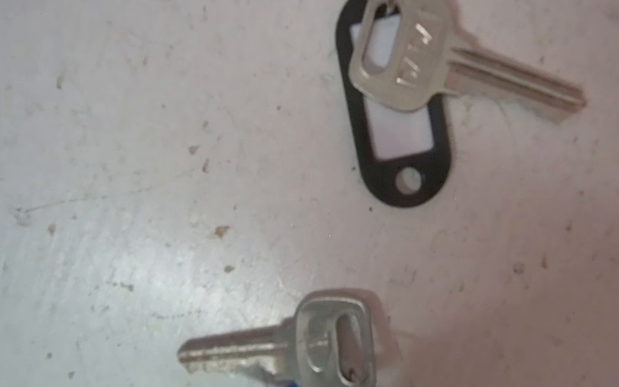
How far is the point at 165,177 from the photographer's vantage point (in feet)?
0.381

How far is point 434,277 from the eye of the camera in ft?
0.340

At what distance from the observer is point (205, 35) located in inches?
4.29

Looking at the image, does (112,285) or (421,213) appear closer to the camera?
(421,213)

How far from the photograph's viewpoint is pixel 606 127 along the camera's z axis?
90 mm

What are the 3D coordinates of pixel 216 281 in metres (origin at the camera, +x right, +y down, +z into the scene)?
(-0.023, 0.022, 0.116)

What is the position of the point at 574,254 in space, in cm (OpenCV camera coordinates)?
(6.4, 1.4, 9.5)

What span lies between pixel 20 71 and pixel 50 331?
2.61 inches

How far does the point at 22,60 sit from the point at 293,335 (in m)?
0.096

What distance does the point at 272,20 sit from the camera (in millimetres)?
105

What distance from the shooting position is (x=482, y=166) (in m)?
0.098

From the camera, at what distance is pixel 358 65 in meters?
0.097

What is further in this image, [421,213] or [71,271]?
[71,271]

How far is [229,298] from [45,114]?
6.6 cm

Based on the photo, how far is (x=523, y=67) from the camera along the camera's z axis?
9.2 cm

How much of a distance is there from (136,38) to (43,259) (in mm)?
62

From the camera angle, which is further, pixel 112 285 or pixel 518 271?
pixel 112 285

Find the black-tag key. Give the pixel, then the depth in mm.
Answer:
[412,47], 95 mm

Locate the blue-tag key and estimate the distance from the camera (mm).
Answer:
(334,350), 104 mm
